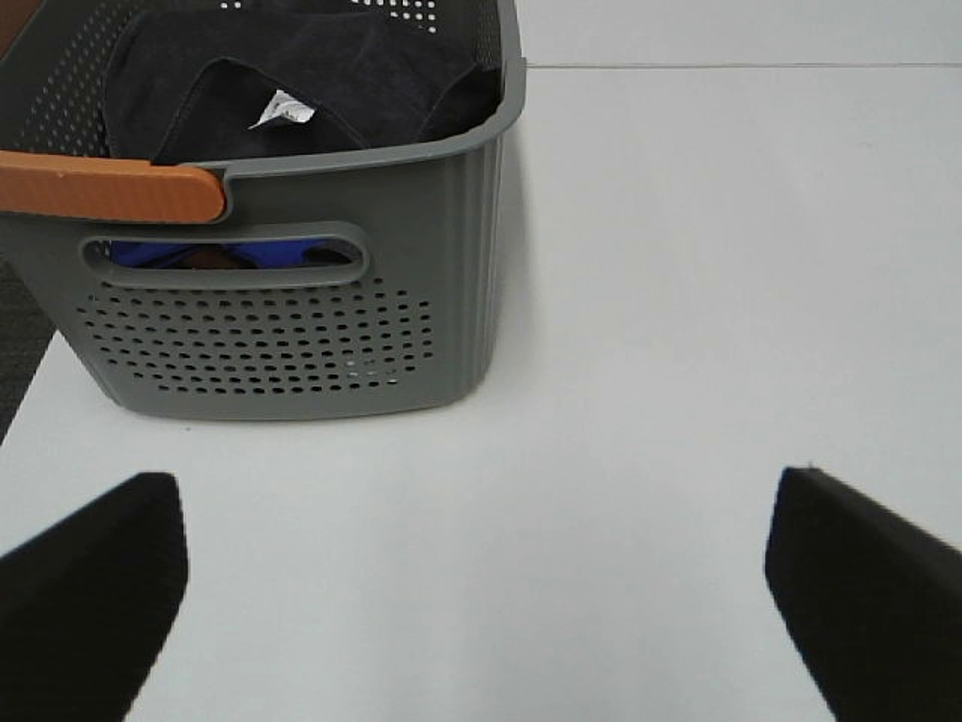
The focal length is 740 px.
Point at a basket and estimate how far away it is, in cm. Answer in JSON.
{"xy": [382, 331], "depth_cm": 36.1}
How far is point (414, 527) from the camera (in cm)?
38.0
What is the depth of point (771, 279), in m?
0.504
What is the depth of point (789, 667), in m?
0.337
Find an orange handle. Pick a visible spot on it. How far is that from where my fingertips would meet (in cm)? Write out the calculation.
Where the fingertips would meet: at (477, 523), depth ≈ 12.1 cm
Orange handle: at (101, 188), depth ≈ 26.6 cm
Ahead = object depth − fingertip depth = 26.6 − 12.1 = 14.5 cm
Right of the fingertips ≈ -13.4 cm
Down from the fingertips ≈ -8.1 cm
Distance = √(ahead² + right² + down²) = √(14.5² + (-13.4)² + (-8.1)²) = 21.3 cm
